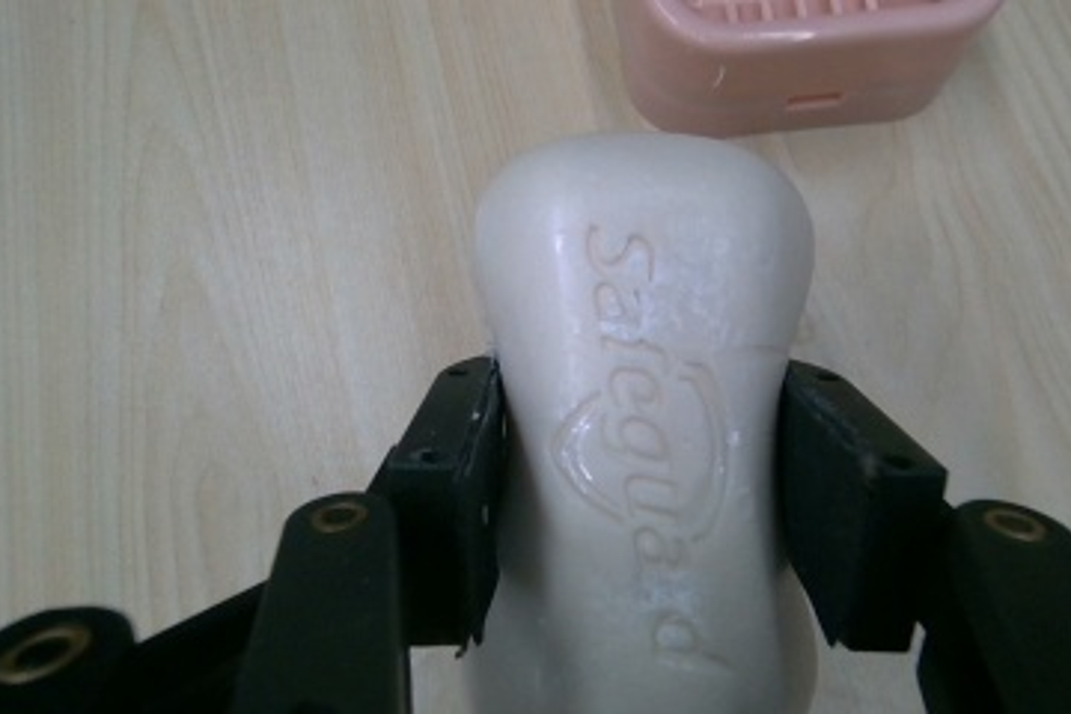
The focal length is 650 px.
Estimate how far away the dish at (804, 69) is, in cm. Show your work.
True span ≈ 7.9 cm
Edge pixels: (623, 68), (956, 68)
Apparent span = 956 - 623 = 333 px
Distance = focal length * true span / apparent span = 650 * 7.9 / 333 = 15.4 cm
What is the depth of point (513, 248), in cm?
7.8
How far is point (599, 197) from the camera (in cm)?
7.4
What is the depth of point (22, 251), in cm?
16.7
